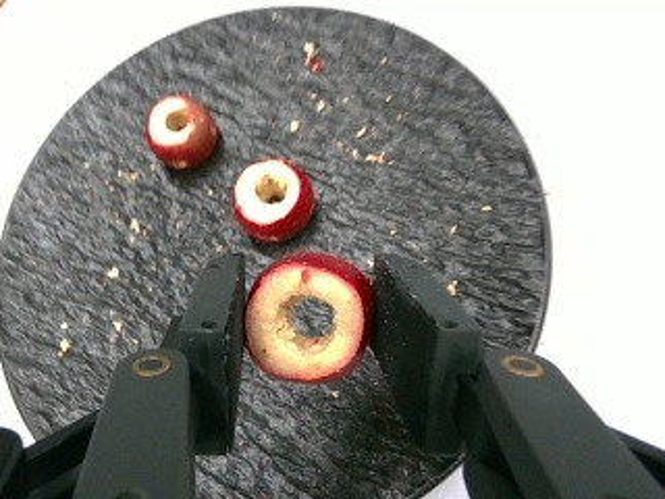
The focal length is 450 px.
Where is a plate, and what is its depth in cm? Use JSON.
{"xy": [456, 188], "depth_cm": 16.2}
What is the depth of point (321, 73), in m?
0.190
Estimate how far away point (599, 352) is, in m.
0.151
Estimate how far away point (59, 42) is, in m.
0.255
